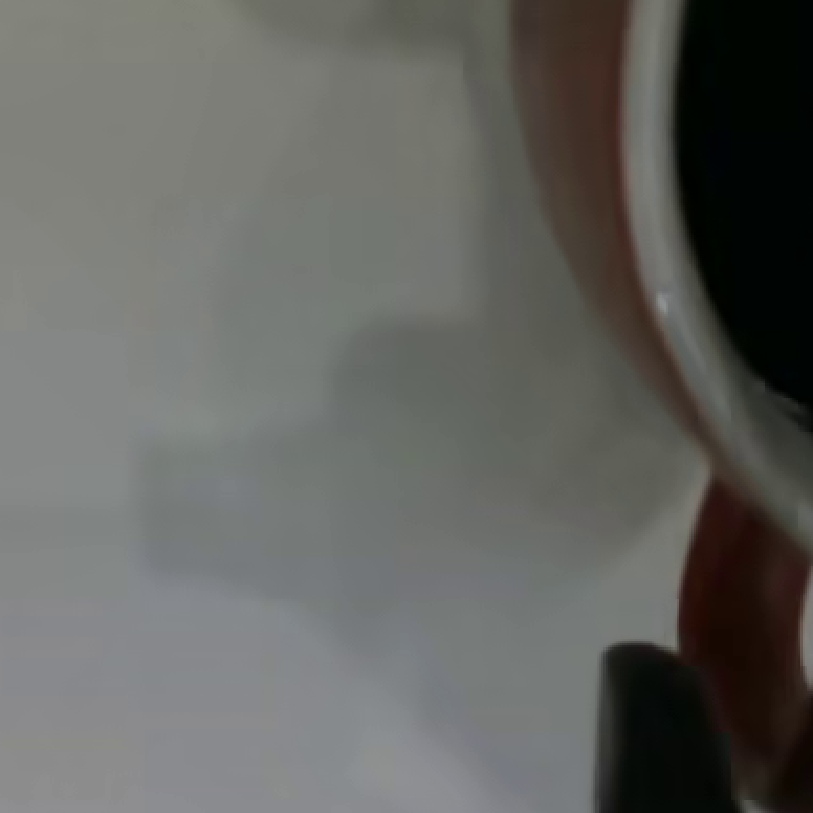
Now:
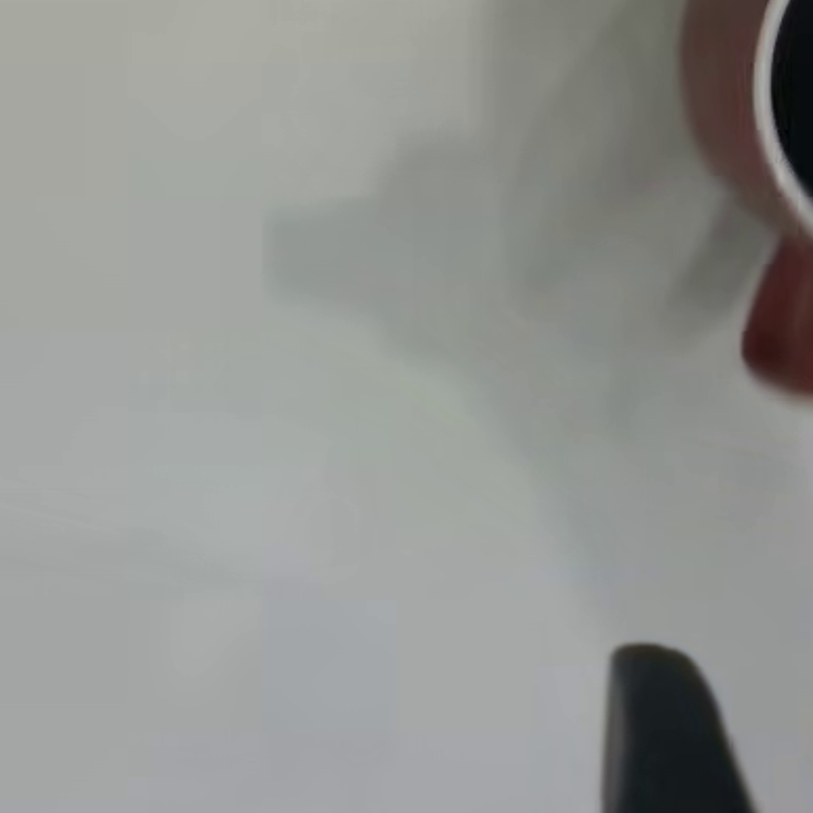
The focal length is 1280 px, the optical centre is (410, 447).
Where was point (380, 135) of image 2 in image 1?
out of view
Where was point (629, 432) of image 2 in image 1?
out of view
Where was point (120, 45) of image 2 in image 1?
out of view
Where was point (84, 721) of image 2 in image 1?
[221, 668]
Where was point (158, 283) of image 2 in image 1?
out of view
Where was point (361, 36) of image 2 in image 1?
out of view
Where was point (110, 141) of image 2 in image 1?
out of view
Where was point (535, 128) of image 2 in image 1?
out of view
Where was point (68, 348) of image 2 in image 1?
out of view
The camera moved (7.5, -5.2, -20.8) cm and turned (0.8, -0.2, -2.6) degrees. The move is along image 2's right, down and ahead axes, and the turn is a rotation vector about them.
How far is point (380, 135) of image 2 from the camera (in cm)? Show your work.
Same point in image 1: out of view, so can't triangulate
Depth by eye ~ 34.8 cm
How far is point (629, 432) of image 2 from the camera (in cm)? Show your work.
Same point in image 1: out of view, so can't triangulate
Depth by eye ~ 37.2 cm
